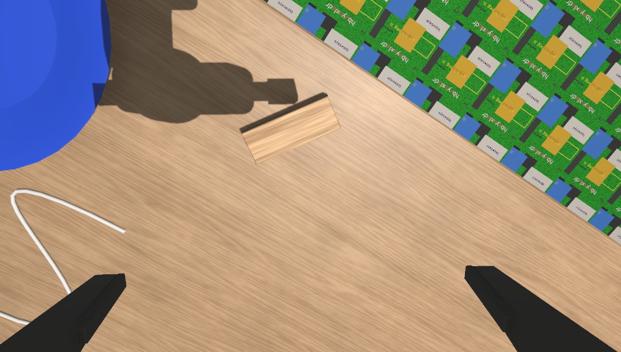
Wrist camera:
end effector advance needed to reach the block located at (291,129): 286 mm
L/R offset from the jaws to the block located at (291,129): 4 mm to the left
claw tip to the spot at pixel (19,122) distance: 401 mm
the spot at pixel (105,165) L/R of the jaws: left
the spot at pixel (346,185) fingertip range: 321 mm
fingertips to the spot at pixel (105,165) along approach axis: 310 mm
